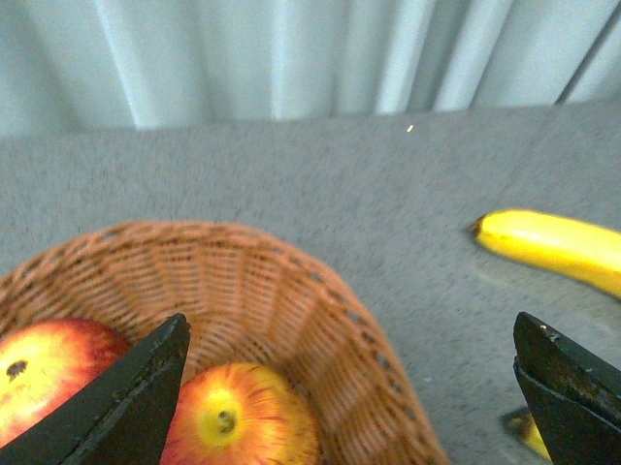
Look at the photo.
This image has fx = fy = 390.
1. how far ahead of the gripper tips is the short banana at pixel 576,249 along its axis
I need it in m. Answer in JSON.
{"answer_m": 0.170}
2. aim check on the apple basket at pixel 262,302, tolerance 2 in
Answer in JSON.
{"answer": false}
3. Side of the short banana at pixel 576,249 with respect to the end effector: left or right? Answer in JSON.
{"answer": "right"}
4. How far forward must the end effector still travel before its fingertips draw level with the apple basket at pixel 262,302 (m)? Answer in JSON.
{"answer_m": 0.109}
